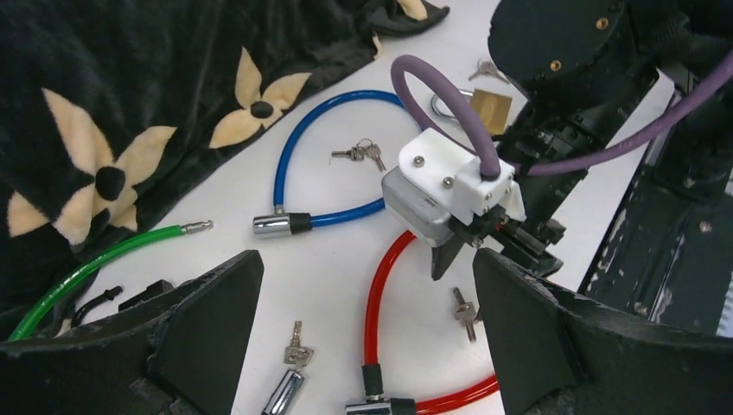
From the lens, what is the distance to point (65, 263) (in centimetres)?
36.7

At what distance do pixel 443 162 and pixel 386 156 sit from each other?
28.4cm

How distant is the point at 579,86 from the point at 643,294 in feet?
0.98

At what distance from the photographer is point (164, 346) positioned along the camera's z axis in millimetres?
79

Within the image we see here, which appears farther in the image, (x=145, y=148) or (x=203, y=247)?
(x=203, y=247)

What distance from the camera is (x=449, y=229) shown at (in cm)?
17.6

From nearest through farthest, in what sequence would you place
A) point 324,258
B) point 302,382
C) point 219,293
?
point 219,293 → point 302,382 → point 324,258

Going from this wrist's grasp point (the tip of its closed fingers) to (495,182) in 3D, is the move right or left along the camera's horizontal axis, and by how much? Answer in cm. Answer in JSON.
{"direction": "right", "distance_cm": 5.7}

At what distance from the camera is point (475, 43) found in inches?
21.77

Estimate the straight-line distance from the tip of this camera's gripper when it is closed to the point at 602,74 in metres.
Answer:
0.13

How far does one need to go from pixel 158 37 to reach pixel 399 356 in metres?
0.38

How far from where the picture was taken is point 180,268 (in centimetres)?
39.8

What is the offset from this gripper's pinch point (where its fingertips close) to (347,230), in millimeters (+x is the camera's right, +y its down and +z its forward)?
(-25, 5, 265)

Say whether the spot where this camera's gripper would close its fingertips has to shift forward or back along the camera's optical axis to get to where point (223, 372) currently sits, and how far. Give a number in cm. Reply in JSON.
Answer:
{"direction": "back", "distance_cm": 4.0}

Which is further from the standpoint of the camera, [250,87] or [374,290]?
[250,87]

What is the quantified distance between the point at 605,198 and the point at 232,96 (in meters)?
0.46

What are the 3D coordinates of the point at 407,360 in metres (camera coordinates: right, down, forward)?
(0.033, 0.141, 0.348)

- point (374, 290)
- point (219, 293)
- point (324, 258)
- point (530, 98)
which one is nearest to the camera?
point (219, 293)

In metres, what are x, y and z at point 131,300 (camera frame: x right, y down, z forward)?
(-0.234, 0.089, 0.360)

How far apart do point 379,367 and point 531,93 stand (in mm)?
258

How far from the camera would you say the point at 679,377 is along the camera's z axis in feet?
0.17

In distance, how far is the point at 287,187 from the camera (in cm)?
44.3

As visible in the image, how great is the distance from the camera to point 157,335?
7.6 centimetres

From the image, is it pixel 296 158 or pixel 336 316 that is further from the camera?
pixel 296 158

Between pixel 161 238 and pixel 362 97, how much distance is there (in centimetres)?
30.0

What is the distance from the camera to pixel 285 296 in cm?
38.1

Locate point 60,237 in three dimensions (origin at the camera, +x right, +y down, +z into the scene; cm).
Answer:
(-28.9, 2.6, 34.2)
